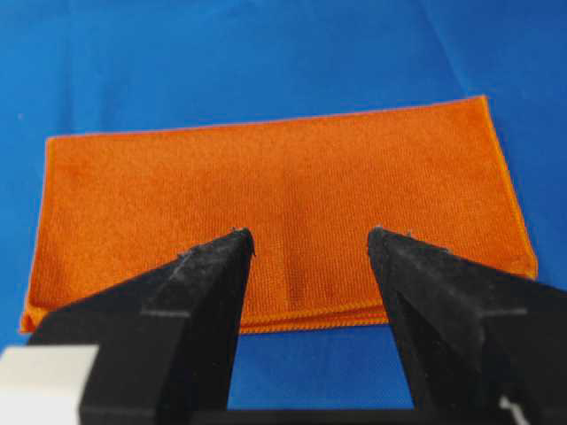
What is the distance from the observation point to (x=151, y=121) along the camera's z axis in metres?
0.400

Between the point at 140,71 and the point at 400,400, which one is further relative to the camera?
the point at 140,71

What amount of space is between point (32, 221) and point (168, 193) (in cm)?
8.8

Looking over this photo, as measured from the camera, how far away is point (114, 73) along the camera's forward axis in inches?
16.89

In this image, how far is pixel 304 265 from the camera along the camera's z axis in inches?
12.93

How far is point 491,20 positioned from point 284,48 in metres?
0.162

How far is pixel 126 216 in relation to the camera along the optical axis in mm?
347

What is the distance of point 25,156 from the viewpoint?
38.9 centimetres

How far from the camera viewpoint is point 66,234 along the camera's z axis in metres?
0.345

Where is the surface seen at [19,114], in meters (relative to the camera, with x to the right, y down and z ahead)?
(-0.186, -0.076, 0.411)

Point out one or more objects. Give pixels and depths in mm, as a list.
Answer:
- towel (275,213): 346 mm

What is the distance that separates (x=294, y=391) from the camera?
0.299 meters

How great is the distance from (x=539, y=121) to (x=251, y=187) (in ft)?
0.662

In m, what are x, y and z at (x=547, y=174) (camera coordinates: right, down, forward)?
(0.170, -0.029, 0.365)

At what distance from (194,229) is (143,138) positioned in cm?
7.9

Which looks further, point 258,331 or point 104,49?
point 104,49

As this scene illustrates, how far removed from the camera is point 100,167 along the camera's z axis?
36.8cm
